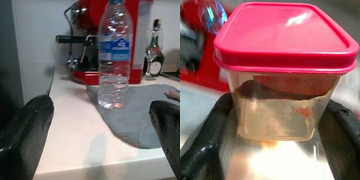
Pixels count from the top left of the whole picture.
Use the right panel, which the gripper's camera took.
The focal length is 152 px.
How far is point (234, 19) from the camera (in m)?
0.086
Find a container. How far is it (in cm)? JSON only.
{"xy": [284, 67], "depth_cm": 5.9}
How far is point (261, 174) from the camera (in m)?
0.177
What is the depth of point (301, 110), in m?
0.081
